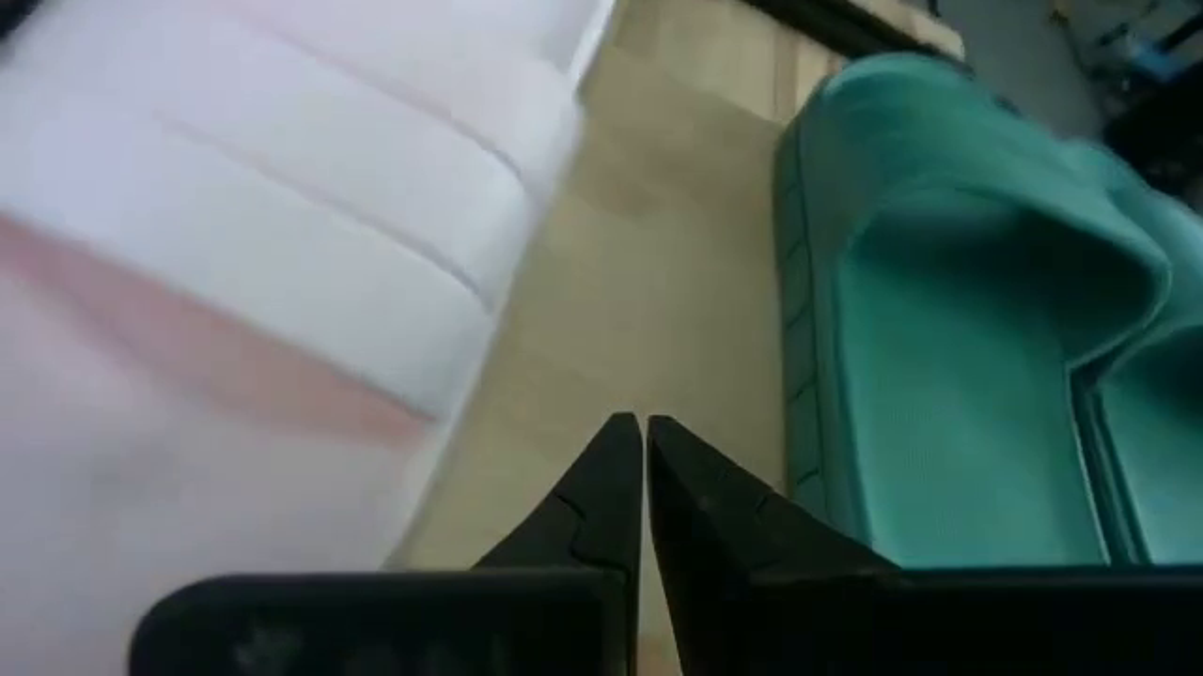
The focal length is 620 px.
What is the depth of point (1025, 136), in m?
0.19
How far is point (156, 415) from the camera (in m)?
0.11
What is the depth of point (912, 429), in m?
0.16
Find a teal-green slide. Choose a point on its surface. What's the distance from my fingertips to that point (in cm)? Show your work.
Where the fingertips would meet: pixel (658, 438), depth ≈ 10.9 cm
Teal-green slide: pixel (974, 275), depth ≈ 20.3 cm
Ahead = object depth - fingertip depth = 20.3 - 10.9 = 9.4 cm
Right of the fingertips ≈ 11.5 cm
Down from the fingertips ≈ -3.8 cm
Distance = √(ahead² + right² + down²) = √(9.4² + 11.5² + (-3.8)²) = 15.3 cm
